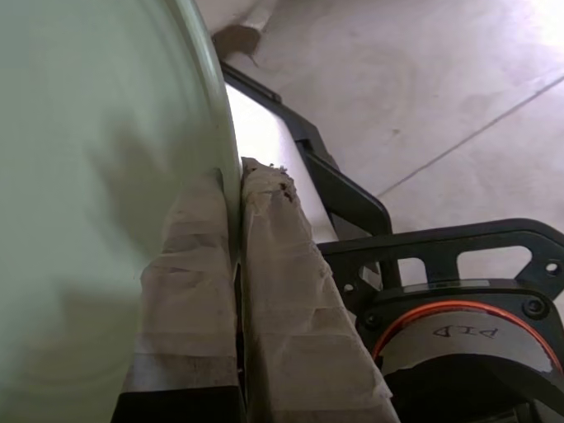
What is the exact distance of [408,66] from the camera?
732 millimetres

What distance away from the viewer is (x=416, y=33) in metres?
0.72

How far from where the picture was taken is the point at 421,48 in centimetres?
72.5

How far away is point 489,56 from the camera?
2.329 feet

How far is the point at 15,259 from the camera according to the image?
0.620ft

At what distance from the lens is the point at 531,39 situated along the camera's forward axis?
0.70 meters

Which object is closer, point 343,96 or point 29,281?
point 29,281

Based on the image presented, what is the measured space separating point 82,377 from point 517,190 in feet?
2.17

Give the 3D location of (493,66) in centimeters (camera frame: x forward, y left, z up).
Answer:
(71.1, -25.8, 18.1)

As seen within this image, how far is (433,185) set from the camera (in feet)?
2.47

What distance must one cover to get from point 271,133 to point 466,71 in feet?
1.07

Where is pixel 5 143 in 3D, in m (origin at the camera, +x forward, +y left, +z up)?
(0.177, 0.099, 0.025)

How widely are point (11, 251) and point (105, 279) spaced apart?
0.136 ft

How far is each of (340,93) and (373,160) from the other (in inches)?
4.06

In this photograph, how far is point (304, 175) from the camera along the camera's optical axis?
53.1 cm

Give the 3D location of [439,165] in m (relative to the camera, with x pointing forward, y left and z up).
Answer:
(0.747, -0.204, 0.061)

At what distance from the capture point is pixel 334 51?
2.454ft

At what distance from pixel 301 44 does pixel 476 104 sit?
241mm
